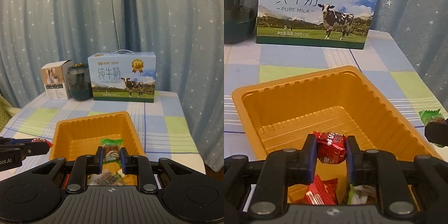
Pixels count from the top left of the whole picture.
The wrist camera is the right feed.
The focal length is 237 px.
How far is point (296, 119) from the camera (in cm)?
37.3
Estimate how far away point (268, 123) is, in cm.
34.8
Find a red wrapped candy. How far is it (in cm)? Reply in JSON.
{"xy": [331, 147], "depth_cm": 13.7}
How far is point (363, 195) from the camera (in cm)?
27.0
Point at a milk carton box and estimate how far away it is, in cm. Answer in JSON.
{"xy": [318, 9], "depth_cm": 51.6}
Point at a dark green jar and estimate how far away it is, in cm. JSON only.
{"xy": [231, 6], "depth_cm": 45.8}
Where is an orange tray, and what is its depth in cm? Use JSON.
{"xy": [288, 100], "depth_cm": 35.2}
